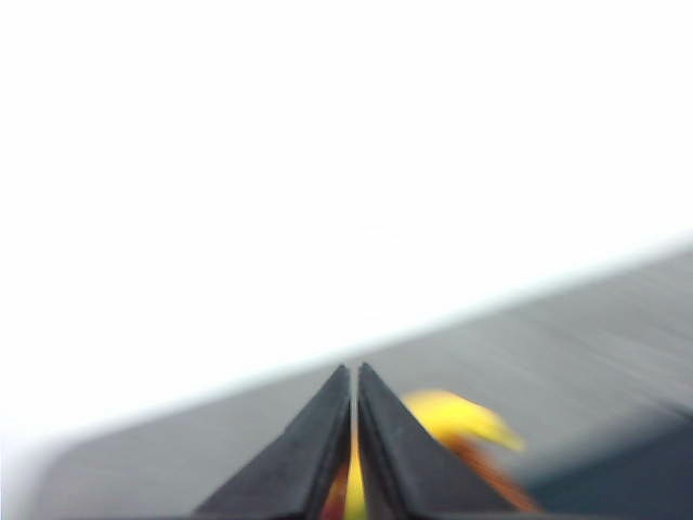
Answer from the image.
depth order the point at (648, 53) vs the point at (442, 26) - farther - The point at (648, 53)
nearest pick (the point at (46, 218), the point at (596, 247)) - The point at (46, 218)
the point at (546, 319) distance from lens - 806mm
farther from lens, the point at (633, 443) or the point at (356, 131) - The point at (356, 131)
